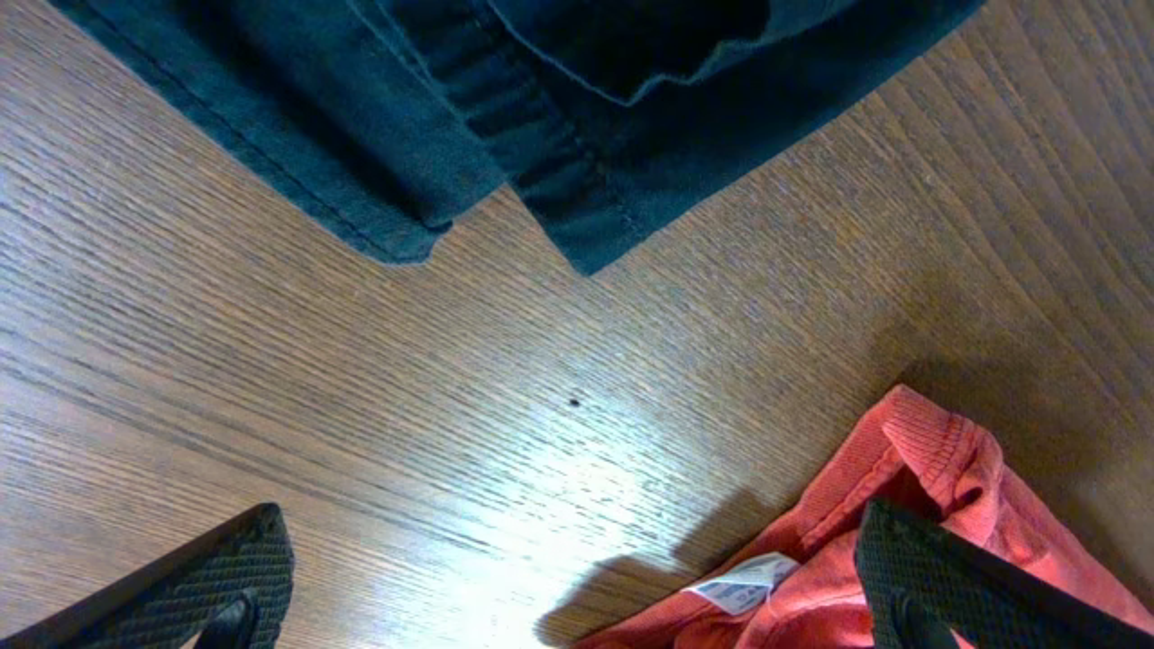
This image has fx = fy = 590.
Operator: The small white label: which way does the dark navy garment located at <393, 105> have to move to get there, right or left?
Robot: Right
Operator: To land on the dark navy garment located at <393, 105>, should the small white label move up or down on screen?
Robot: Up
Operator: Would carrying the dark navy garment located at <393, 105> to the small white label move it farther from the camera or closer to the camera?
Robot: Farther
